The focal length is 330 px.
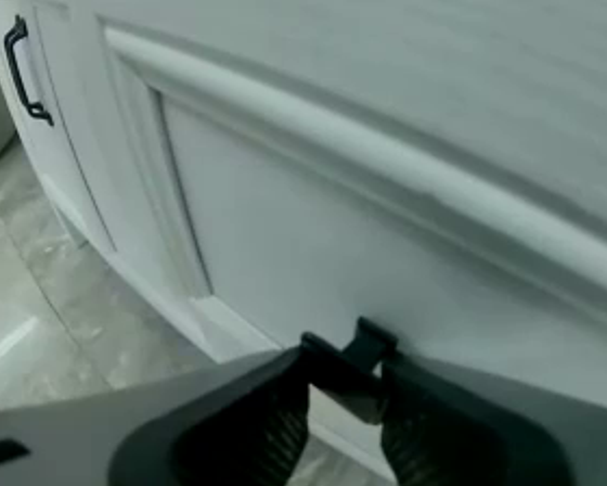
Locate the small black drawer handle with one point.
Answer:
(363, 343)

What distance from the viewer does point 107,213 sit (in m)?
0.381

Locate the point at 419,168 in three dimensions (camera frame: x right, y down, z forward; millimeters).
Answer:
(35, -23, 93)

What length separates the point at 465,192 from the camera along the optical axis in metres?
0.089

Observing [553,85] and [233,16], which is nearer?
[553,85]

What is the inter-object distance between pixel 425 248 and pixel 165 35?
125 millimetres

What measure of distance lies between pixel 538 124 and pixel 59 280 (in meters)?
0.920

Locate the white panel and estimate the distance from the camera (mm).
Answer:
(543, 142), 58 mm

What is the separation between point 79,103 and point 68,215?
0.451 metres

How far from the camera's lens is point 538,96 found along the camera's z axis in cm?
5.0

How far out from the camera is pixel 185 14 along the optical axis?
9.4cm

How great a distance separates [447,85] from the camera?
0.061 meters

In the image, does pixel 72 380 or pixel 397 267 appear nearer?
pixel 397 267

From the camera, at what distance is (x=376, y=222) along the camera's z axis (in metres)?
0.109

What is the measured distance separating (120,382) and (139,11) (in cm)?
66.2

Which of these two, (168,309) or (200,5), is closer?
(200,5)

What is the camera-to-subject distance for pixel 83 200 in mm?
435

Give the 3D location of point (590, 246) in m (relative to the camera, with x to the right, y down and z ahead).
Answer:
(0.066, 0.003, 0.058)

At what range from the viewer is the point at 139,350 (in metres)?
0.631
